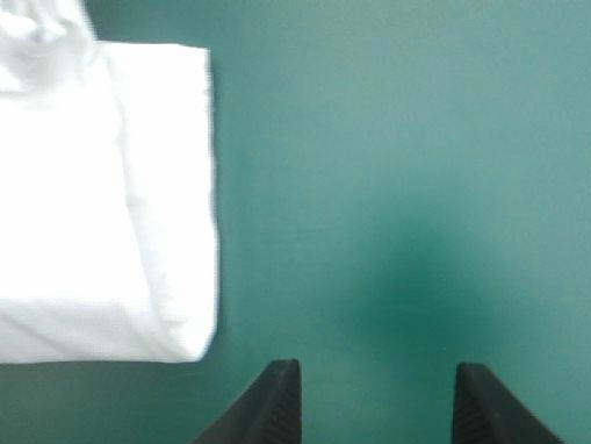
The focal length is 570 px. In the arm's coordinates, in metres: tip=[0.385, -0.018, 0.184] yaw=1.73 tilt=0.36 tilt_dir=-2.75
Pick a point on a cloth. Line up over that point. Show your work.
Cloth: pixel (143, 202)
Where the gripper would land: (395, 330)
Offset right in the image ≈ -0.101 m
Offset up in the image ≈ 0.049 m
Image right, in the arm's axes = (cos(yaw), sin(yaw)) = (cos(1.73), sin(1.73)) = (-0.159, 0.987)
Image up, in the arm's axes = (-sin(yaw), cos(yaw)) = (-0.987, -0.159)
Move = offset right × image right + offset up × image up = -0.101 × (-0.159, 0.987) + 0.049 × (-0.987, -0.159) = (-0.032, -0.107) m
New position = tip + move = (0.385, -0.018) + (-0.032, -0.107) = (0.353, -0.125) m
Length of the move = √((-0.032)² + (-0.107)²) = 0.112 m
Lined up already (within 0.02 m)? 0.112 ≥ 0.02, so no
